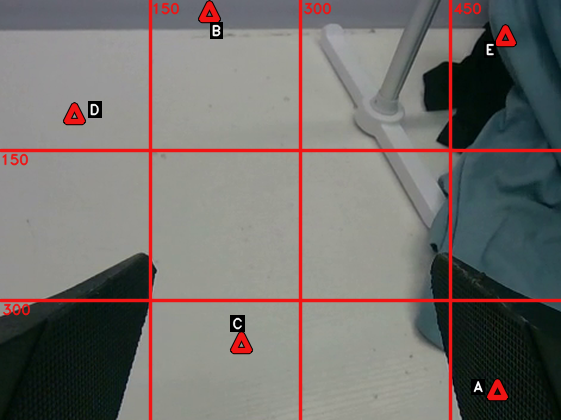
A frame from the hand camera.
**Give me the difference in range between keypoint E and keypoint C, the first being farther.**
5.8 inches

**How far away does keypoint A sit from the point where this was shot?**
3.7 inches

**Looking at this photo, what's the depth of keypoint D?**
20.9 inches

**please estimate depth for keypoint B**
27.0 inches

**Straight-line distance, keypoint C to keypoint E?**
18.4 inches

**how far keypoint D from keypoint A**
21.1 inches

